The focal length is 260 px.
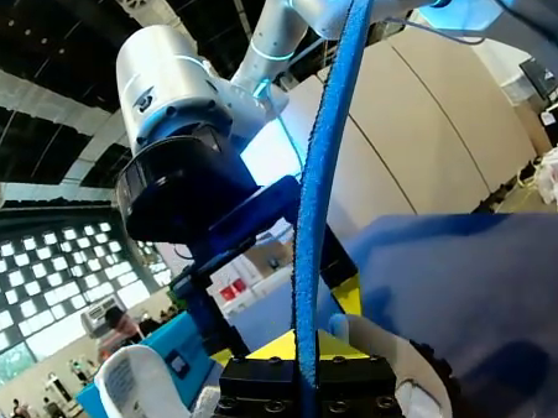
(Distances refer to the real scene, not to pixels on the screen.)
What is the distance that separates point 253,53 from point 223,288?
5.891 ft

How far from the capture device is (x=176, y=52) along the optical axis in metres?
0.211

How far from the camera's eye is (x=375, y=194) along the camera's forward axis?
2052 millimetres

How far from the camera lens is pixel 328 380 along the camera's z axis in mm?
67

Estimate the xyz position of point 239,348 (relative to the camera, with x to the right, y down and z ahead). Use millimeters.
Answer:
(-32, 102, 173)

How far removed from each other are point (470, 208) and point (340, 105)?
8.260ft

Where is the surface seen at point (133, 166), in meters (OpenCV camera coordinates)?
(-0.077, -0.024, 0.122)

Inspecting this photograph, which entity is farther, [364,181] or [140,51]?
[364,181]

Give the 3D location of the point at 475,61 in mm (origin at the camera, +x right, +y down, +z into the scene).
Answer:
(1914, -1587, 1778)

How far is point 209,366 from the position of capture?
521 mm

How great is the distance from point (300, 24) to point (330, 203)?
5.895 feet

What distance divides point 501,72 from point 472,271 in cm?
283.9

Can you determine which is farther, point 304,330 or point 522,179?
point 522,179

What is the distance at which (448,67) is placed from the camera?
185.6cm

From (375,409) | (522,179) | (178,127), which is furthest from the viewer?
(522,179)

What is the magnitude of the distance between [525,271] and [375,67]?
2.339 metres

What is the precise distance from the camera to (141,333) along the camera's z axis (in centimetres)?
174.9

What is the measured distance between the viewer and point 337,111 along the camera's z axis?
0.076 m

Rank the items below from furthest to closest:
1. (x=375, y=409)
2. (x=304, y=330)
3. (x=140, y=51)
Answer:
(x=140, y=51)
(x=304, y=330)
(x=375, y=409)

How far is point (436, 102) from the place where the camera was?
191.4 cm

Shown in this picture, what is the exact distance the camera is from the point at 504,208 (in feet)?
5.412

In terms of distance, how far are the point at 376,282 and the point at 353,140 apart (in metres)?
1.829
